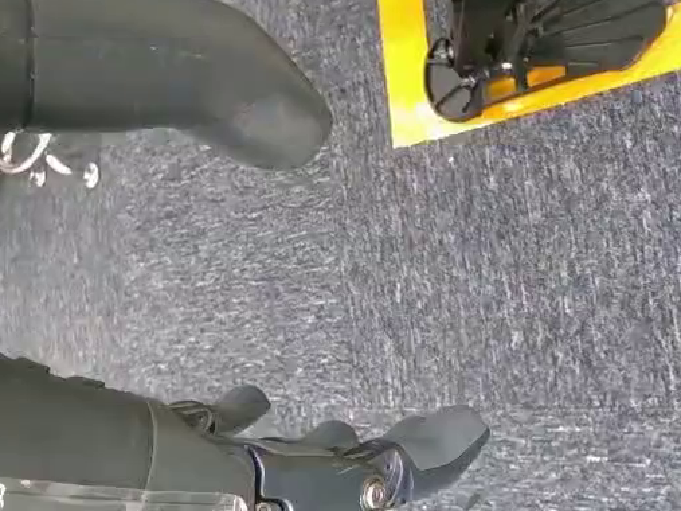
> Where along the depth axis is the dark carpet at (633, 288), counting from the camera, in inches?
21.2 in
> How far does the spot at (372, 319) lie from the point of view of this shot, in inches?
27.5 in
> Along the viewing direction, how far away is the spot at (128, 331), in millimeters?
989 mm
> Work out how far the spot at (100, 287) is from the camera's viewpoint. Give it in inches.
40.9 in
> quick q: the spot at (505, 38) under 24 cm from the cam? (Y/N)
N
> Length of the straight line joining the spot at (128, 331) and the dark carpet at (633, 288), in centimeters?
78.6 cm
